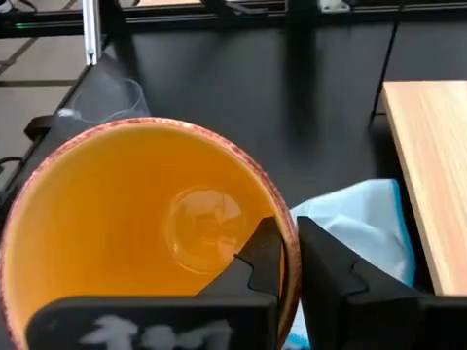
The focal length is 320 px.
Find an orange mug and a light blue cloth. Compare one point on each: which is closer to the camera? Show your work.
Orange mug: at (142, 204), depth: about 13.2 cm
Light blue cloth: at (356, 212), depth: about 29.7 cm
Comparison: 13.2 < 29.7
Closer: orange mug
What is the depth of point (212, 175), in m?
0.126
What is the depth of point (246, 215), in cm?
13.5
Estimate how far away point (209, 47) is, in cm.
53.8
